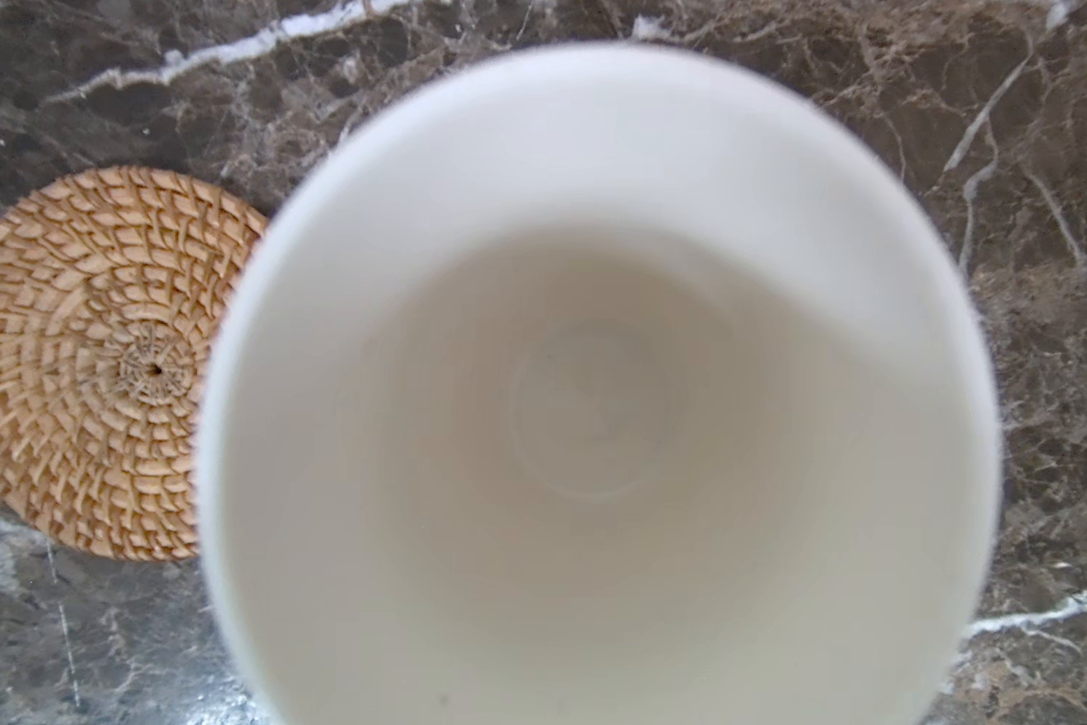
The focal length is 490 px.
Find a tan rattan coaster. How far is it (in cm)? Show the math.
Pixel: (94, 285)
Edge pixels: (49, 535), (128, 167)
Span in the image = √((128 − 49)² + (535 − 167)²) = 376 px
Actual span ≈ 10.2 cm
Depth = focal length × actual span / span in the image = 490 × 10.2 / 376 = 13.3 cm
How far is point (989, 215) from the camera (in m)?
0.166
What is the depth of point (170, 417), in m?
0.144
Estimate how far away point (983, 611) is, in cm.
17.6
